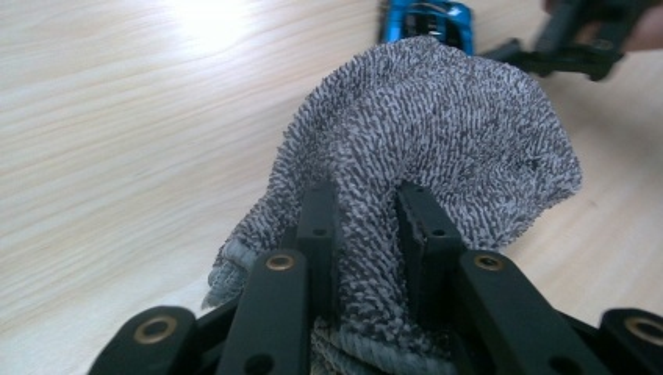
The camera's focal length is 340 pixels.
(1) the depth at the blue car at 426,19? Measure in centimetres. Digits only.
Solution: 21.9
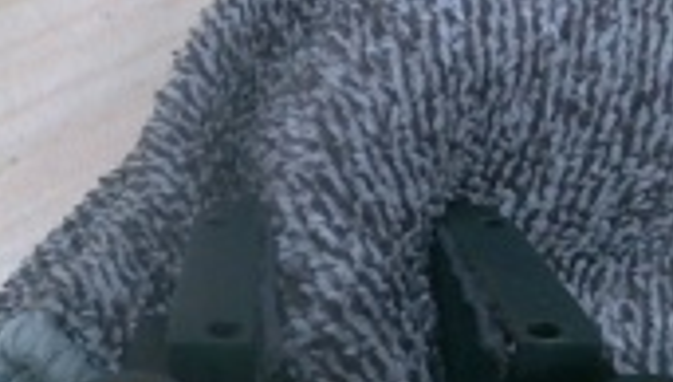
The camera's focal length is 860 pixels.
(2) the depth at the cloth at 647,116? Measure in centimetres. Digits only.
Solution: 10.1
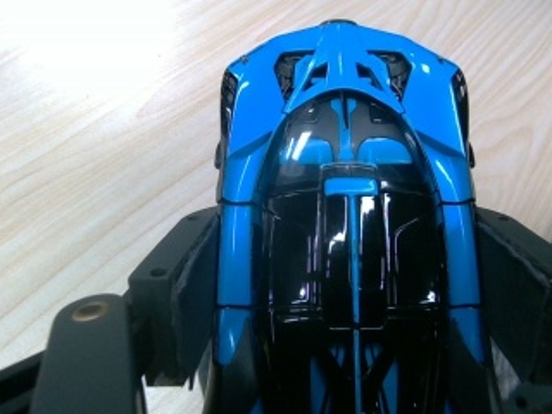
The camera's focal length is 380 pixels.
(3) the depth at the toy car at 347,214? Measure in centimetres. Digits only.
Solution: 7.9
